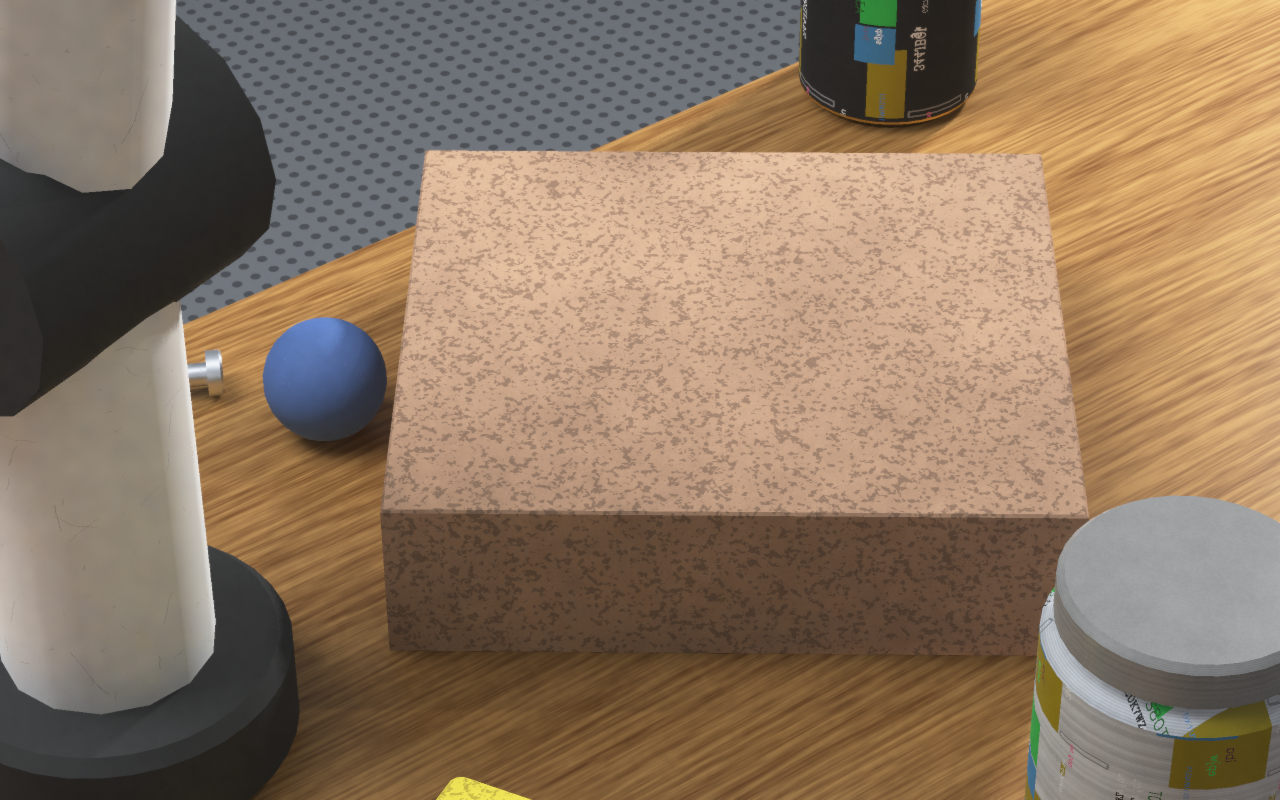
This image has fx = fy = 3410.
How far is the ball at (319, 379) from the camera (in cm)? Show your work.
Physical size ≈ 3.9 cm
Opposite edges: (263, 379), (386, 379)
Apparent size = 386 − 263 = 123 px
Depth = focal length × physical size ÷ apparent size = 3410 × 3.9 ÷ 123 = 108.1 cm
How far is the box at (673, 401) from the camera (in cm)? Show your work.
Physical size ≈ 20.5 cm
Opposite edges: (394, 399), (1073, 405)
Apparent size = √((1073 − 394)² + (405 − 399)²) = 679 px
Depth = focal length × physical size ÷ apparent size = 3410 × 20.5 ÷ 679 = 103.0 cm
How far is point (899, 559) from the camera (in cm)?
99.7
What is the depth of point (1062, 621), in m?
0.863
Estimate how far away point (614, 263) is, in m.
1.086
